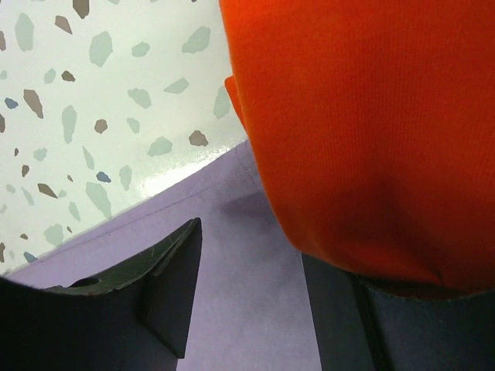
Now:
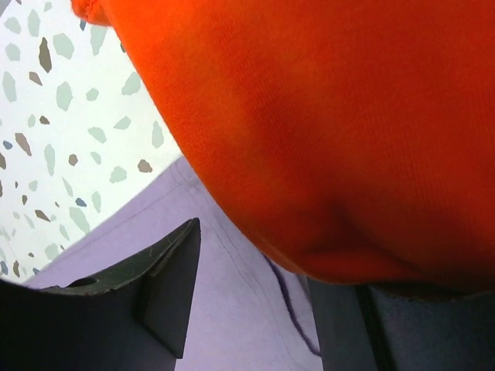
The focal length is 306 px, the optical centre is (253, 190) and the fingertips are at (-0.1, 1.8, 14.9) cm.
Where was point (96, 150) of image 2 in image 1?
[135, 116]
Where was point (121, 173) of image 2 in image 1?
[164, 145]
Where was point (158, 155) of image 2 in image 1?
[218, 127]
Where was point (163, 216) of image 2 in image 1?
[213, 206]
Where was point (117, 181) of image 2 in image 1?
[157, 154]
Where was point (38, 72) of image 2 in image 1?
[68, 17]
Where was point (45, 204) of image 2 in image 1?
[53, 177]
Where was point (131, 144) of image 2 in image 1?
[184, 111]
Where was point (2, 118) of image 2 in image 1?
[8, 70]
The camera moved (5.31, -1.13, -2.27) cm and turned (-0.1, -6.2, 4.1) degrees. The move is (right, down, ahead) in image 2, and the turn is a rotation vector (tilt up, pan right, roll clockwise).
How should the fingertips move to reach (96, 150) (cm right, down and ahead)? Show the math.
Same point in image 1: (135, 116)
Lens distortion: small
Corrected for the turn = (135, 116) rotated by (0.1, 6.2, -4.1) degrees = (167, 125)
Parallax in x = 167 - 96 = 71 px
Pixels from centre = 167 - 253 = -86 px
Depth = (focal length × move right - pixels from centre × move ahead) / parallax = (306 × 5.31 - (-86) × (-2.27)) / 71 = (1624.86 - 195.22) / 71 = 1429.64 / 71 = 20.1 cm
Right of the camera = (x - centre x) × depth / focal length = (96 - 253) × 20.1 / 306 = -10.3 cm
Down from the camera = (y - centre y) × depth / focal length = (150 - 190) × 20.1 / 306 = -2.6 cm
Offset = (right, down, depth) - fingertips = (-10.3, -2.6, 20.1) - (-0.1, 1.8, 14.9) = (-10.2, -4.4, 5.2) cm
Between the fingers? no
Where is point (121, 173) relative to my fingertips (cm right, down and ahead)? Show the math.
Same point in image 1: (164, 145)
Lens distortion: small
Corrected for the turn = (164, 145) rotated by (0.1, 6.2, -4.1) degrees = (196, 151)
Parallax in x = 196 - 121 = 75 px
Pixels from centre = 196 - 253 = -57 px
Depth = (focal length × move right - pixels from centre × move ahead) / parallax = (306 × 5.31 - (-57) × (-2.27)) / 75 = (1624.86 - 129.39) / 75 = 1495.47 / 75 = 19.9 cm
Right of the camera = (x - centre x) × depth / focal length = (121 - 253) × 19.9 / 306 = -8.6 cm
Down from the camera = (y - centre y) × depth / focal length = (173 - 190) × 19.9 / 306 = -1.1 cm
Offset = (right, down, depth) - fingertips = (-8.6, -1.1, 19.9) - (-0.1, 1.8, 14.9) = (-8.5, -2.9, 5.0) cm
Between the fingers? no
